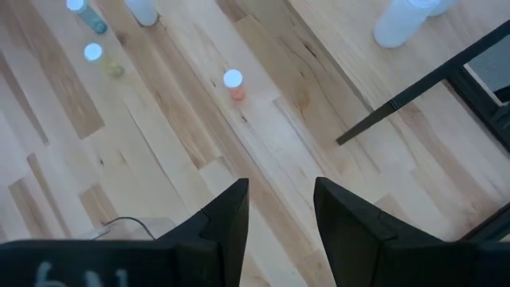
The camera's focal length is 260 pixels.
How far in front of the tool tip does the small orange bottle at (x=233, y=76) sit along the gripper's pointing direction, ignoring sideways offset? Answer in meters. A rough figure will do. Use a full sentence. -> Only counting the approach direction, the small orange bottle at (x=233, y=76) is forward of the fingertip plane by 0.27m.
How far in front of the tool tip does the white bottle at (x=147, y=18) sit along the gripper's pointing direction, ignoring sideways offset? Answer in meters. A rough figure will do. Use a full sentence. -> Only counting the approach direction, the white bottle at (x=147, y=18) is forward of the fingertip plane by 0.38m.
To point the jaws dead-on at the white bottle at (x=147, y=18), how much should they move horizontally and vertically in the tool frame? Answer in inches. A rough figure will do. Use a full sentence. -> The alignment correction needed for the white bottle at (x=147, y=18) in the gripper's own frame is 8in left and 4in up.
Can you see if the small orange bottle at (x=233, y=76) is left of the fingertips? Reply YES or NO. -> YES
